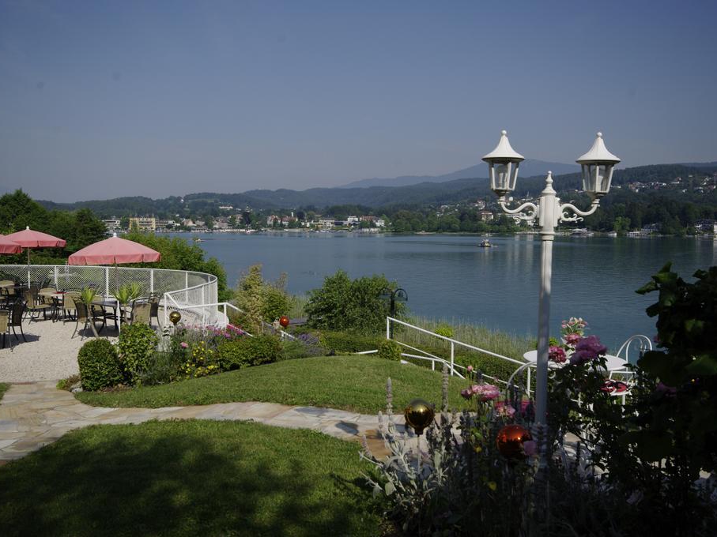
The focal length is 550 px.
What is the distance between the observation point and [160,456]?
16.5 feet

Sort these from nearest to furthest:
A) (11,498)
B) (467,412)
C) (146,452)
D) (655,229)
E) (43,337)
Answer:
(467,412) < (11,498) < (146,452) < (43,337) < (655,229)

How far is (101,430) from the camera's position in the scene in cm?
593

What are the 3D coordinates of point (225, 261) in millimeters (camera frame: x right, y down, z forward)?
(-15541, -777, 63940)

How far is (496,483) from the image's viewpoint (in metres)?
3.22

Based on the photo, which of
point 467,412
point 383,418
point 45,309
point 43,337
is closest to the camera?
point 467,412

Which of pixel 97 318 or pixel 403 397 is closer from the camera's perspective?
pixel 403 397

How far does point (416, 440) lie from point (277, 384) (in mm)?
2821

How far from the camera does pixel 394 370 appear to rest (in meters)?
8.89

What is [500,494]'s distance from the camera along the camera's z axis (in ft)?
10.2

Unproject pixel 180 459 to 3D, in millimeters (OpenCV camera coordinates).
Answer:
(-1611, 1729, 4949)

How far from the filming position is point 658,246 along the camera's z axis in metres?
64.2

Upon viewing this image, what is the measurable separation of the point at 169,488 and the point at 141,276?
43.0 feet

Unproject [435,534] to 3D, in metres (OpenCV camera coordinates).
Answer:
(0.47, 1.63, 3.34)

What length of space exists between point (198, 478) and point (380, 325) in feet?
42.3

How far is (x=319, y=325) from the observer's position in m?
17.8

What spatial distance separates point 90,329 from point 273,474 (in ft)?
34.0

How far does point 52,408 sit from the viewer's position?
7129 millimetres

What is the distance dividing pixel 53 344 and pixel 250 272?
5109 mm

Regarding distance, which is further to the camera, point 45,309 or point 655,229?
point 655,229

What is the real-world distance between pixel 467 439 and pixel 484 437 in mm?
377

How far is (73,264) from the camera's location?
12100 mm
